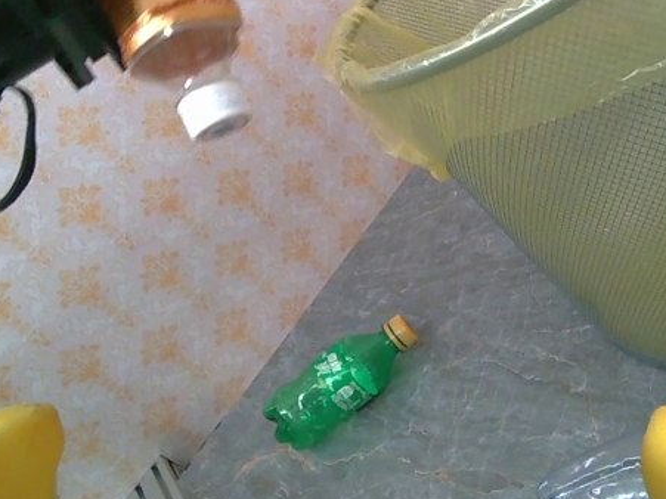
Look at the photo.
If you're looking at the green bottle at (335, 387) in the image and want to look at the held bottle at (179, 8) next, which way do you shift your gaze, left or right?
Left.
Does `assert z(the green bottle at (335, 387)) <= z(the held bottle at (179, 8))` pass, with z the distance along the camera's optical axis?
No.
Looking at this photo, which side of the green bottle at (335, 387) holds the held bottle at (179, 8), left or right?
Left.
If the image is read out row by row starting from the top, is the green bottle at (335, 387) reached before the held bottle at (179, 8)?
No.
